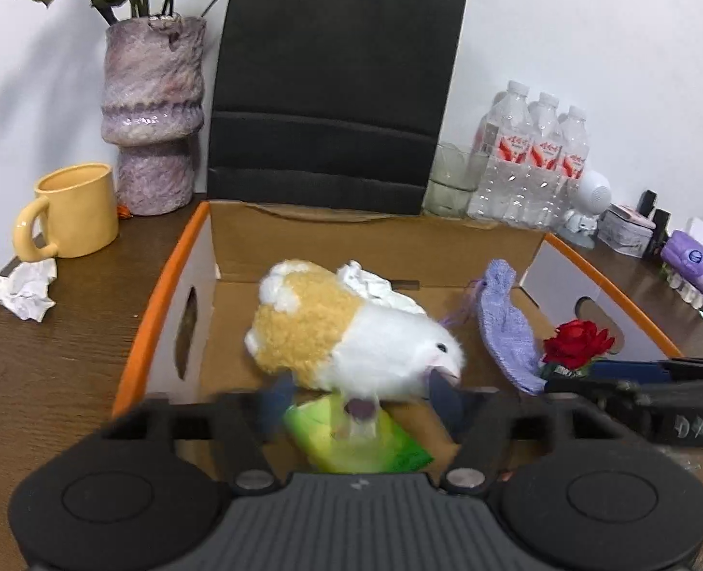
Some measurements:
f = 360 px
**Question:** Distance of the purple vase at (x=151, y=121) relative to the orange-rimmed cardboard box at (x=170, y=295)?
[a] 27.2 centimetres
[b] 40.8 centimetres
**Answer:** [a] 27.2 centimetres

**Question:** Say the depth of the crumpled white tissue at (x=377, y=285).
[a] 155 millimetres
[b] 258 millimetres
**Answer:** [b] 258 millimetres

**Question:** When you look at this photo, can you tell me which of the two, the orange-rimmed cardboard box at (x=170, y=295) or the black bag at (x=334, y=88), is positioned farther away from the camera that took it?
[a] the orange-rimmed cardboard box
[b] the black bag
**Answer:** [b] the black bag

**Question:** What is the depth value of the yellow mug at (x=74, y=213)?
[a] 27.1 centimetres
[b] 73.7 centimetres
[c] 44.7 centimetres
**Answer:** [a] 27.1 centimetres

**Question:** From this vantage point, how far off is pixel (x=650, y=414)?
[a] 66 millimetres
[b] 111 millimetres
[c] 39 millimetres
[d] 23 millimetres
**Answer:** [b] 111 millimetres

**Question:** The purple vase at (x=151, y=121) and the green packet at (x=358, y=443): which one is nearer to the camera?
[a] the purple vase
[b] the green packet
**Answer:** [b] the green packet

